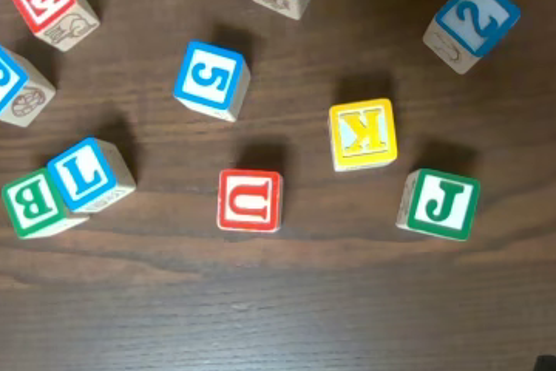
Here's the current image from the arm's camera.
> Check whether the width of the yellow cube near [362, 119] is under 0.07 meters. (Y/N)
Y
